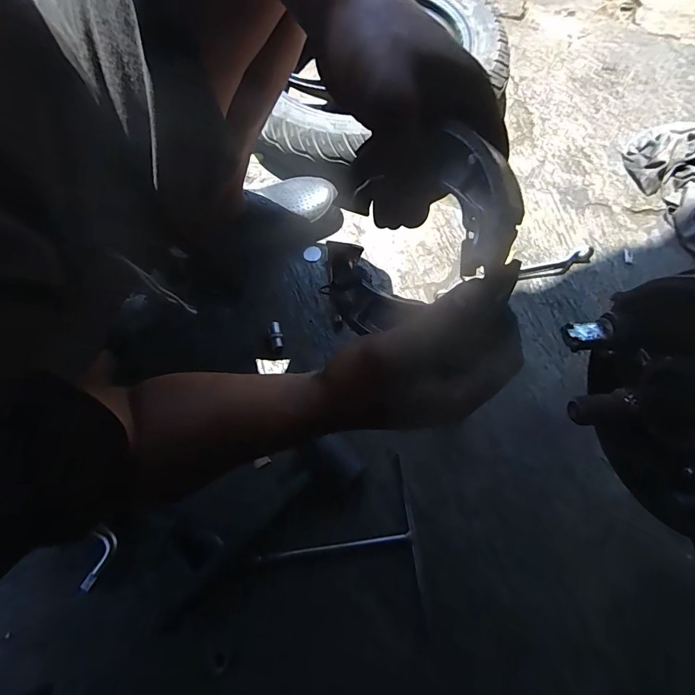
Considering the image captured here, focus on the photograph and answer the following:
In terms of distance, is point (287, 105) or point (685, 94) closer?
point (287, 105)

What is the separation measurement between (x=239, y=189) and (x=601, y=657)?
2.360ft

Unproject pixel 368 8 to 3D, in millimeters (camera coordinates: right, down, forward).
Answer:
(10, -156, 174)

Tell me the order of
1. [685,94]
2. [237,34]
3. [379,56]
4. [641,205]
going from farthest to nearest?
[685,94]
[641,205]
[237,34]
[379,56]

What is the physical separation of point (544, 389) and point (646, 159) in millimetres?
442

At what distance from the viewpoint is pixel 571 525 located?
0.461 m

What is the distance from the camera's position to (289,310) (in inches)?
22.93

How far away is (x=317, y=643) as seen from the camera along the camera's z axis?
410 mm

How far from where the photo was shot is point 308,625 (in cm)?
42.3

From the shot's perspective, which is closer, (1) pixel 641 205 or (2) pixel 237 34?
(2) pixel 237 34

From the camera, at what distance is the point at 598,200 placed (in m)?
0.623

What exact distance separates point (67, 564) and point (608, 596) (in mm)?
630

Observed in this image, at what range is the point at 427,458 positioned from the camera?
0.489m

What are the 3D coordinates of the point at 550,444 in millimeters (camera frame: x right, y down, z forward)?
(260, 123, 484)

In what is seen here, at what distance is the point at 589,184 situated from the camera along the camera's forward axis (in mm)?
633

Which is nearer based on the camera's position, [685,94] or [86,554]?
[86,554]

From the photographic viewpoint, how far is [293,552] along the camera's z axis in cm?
44.8

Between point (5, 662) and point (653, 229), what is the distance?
3.479ft

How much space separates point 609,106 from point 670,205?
238 millimetres

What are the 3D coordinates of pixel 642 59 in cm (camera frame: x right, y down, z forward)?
(56.8, -55.4, 72.8)

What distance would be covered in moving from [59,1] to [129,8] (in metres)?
0.063

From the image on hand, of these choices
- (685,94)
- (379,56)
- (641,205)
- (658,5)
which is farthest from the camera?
(658,5)

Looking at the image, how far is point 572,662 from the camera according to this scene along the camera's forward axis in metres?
0.401
